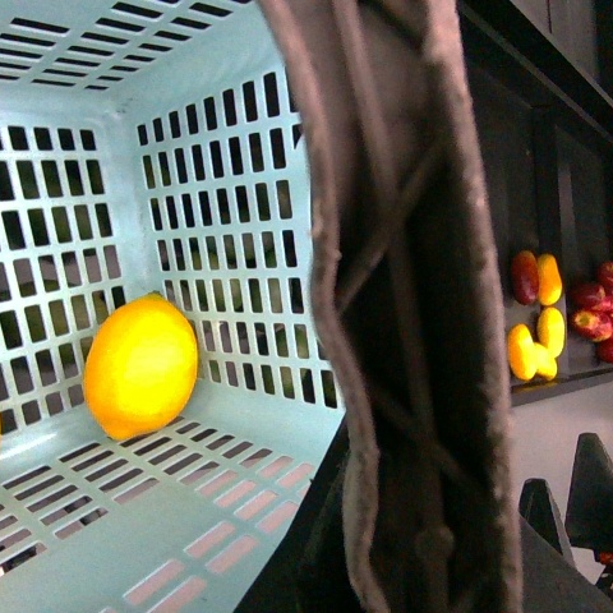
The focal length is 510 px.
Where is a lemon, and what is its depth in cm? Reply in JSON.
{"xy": [144, 356], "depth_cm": 28.5}
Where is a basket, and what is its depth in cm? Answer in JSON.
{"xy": [119, 158], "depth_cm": 31.6}
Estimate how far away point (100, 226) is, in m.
0.310
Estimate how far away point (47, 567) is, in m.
0.219
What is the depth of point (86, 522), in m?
0.244
